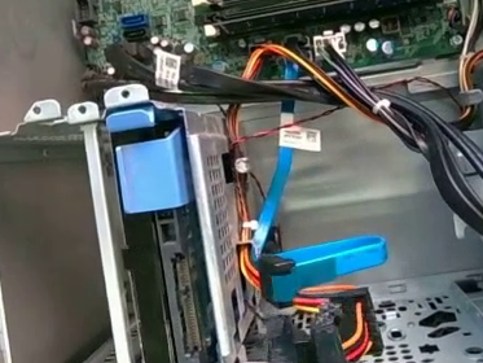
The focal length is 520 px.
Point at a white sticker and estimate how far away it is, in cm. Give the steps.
Pixel: (299, 138)
Edges: (279, 135), (320, 141)
Size in the image = √((320 - 279)² + (141 - 135)²) = 41 px
True size ≈ 2.4 cm
Depth = focal length × true size / size in the image = 520 × 2.4 / 41 = 30.4 cm
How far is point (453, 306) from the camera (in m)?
0.303
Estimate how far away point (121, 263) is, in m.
0.200
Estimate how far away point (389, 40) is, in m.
0.322
